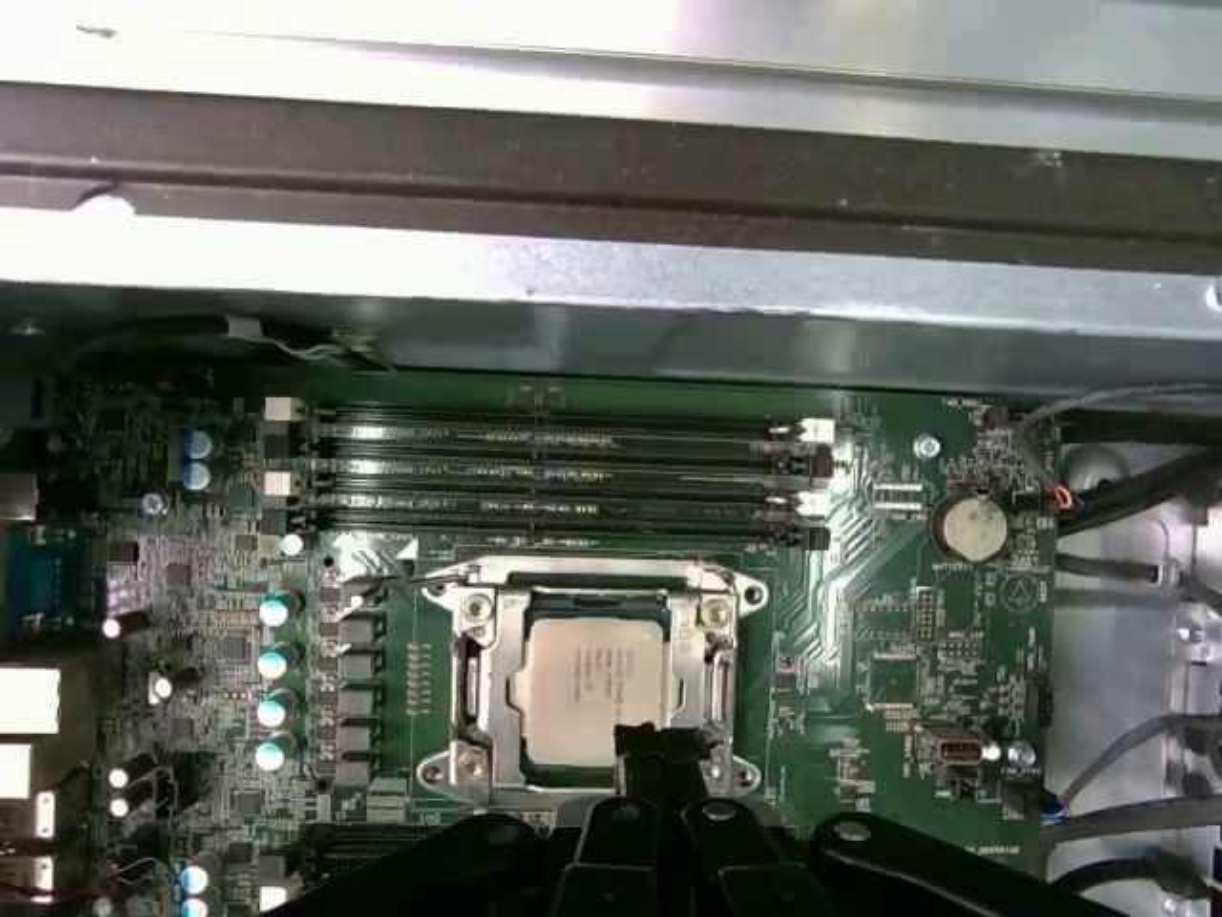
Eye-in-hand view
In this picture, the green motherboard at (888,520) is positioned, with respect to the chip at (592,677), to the right.
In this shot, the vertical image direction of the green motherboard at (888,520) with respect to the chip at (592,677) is up.
